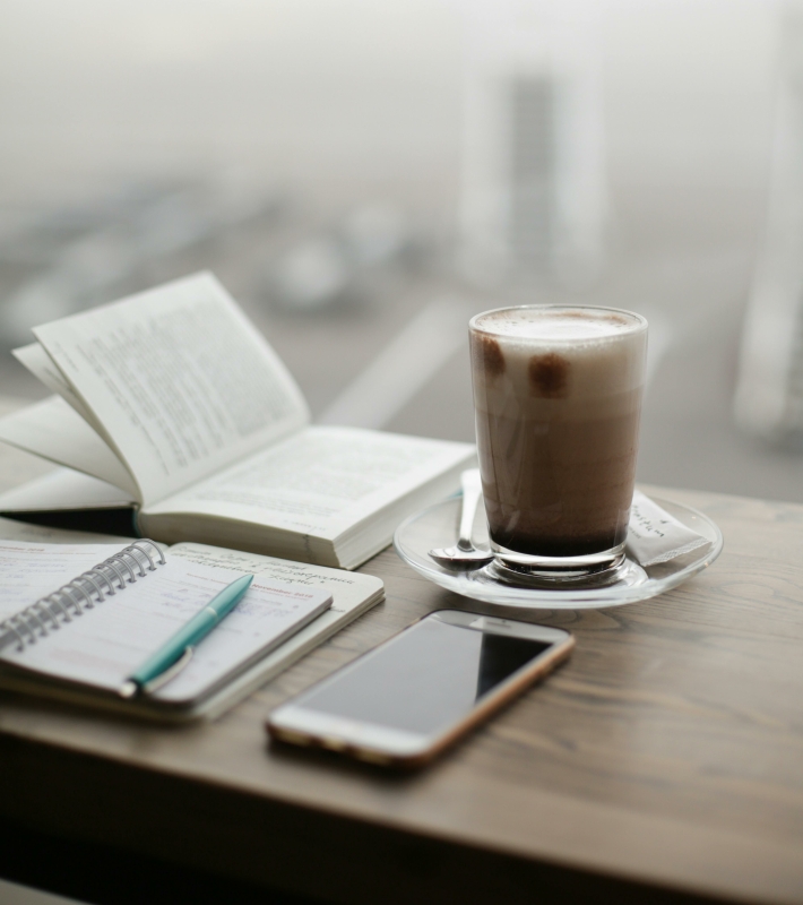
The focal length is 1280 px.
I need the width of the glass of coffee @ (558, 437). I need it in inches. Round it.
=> around 3 in
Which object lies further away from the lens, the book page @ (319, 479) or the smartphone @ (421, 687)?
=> the book page
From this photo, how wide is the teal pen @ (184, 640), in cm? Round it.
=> around 1 cm
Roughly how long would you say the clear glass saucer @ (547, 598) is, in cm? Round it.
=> around 14 cm
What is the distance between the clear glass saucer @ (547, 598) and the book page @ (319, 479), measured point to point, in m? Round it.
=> around 0.18 m
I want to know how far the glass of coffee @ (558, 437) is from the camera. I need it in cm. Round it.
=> around 56 cm
